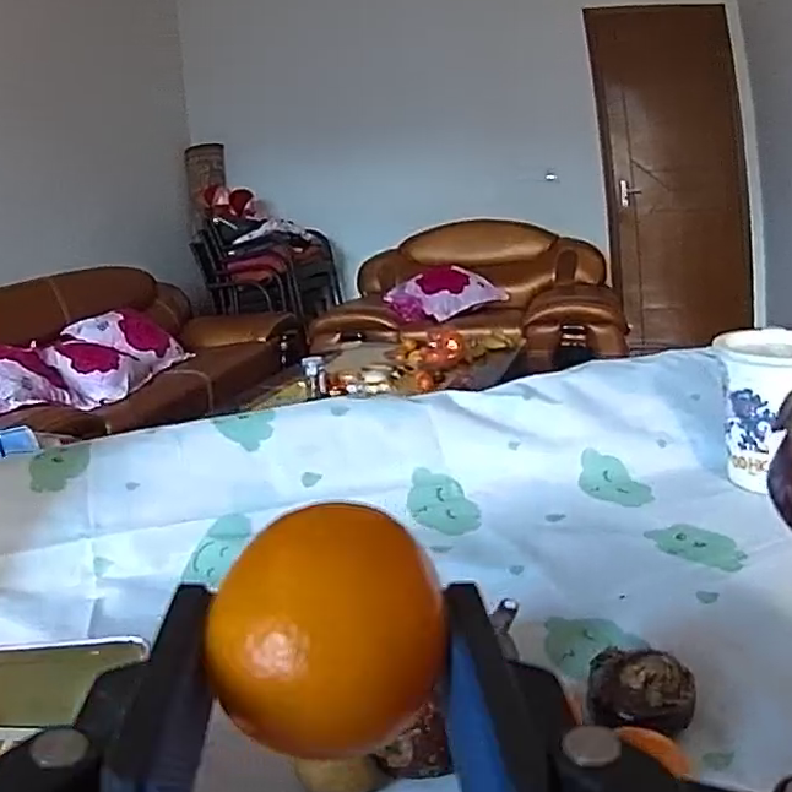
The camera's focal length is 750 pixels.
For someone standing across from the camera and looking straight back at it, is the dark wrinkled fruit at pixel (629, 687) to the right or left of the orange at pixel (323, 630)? Left
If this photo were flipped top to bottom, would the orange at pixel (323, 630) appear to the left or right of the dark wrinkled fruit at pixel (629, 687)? Left
